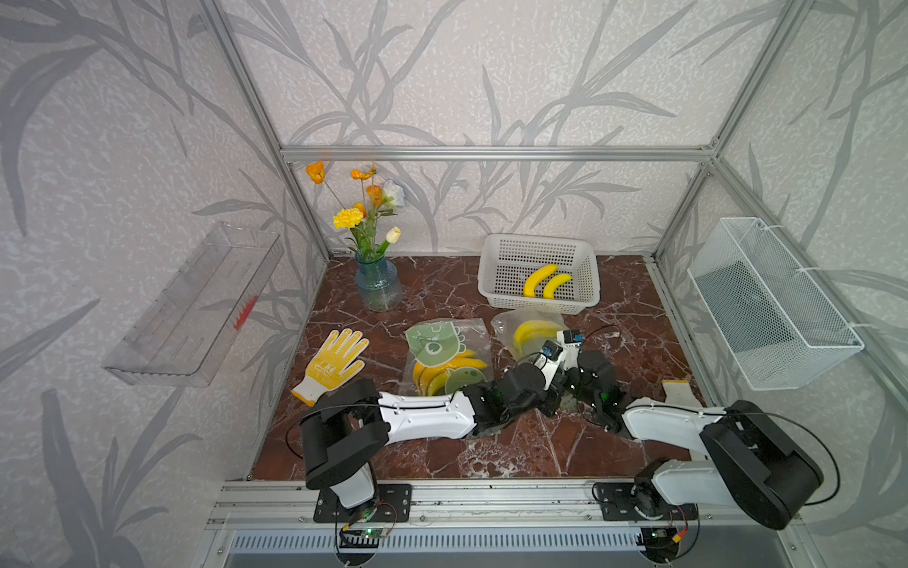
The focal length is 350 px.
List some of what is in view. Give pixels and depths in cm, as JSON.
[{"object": "aluminium front rail", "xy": [240, 503], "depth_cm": 76.0}, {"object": "blue glass vase", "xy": [378, 283], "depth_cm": 100.3}, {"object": "artificial flower bouquet", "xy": [361, 220], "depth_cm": 87.9}, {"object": "yellow work glove", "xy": [336, 362], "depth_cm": 95.8}]
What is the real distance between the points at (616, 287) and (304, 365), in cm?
98.2
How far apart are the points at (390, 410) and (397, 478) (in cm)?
41.6
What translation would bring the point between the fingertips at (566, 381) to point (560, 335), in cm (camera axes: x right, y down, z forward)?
-0.5, -9.6, 3.5
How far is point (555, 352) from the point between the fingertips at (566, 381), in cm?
14.0
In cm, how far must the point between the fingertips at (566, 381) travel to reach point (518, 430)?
18.7
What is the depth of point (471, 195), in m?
1.091
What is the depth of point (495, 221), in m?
1.172
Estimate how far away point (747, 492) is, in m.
0.439
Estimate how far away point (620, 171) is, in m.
1.037
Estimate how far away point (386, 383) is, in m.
0.928
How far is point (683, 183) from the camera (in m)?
1.060
